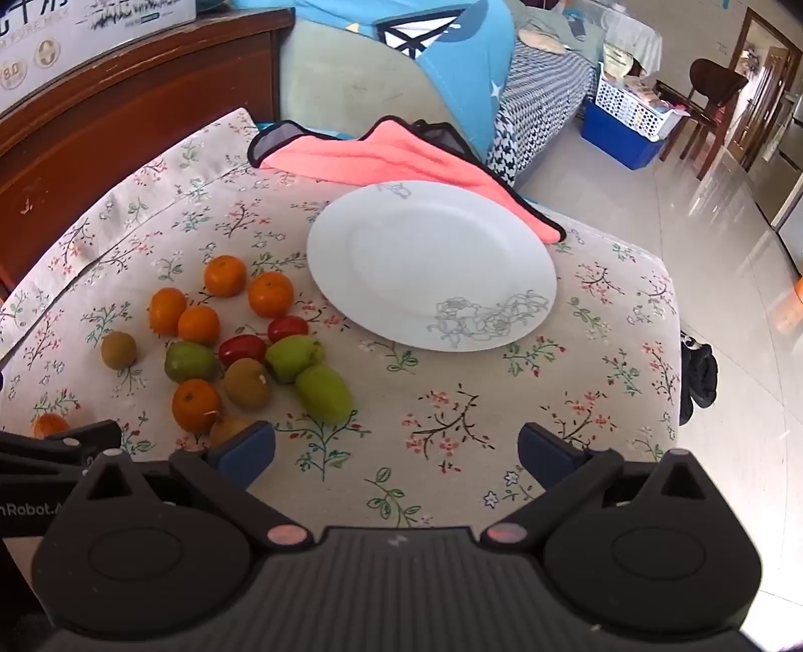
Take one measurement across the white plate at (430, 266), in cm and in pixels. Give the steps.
Physical size ≈ 20.2 cm
Edges: (309, 235), (555, 296)
Size in pixels = √((555 − 309)² + (296 − 235)²) = 253 px
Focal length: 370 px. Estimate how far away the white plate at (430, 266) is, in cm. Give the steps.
Distance from the camera = focal length × physical size / size in pixels = 370 × 20.2 / 253 = 29.5 cm
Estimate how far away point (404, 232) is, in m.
0.317
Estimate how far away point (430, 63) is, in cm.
33.7
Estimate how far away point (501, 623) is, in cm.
3.7
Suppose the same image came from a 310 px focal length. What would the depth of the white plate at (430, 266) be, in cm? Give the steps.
Distance from the camera = focal length × physical size / size in pixels = 310 × 20.2 / 253 = 24.8 cm
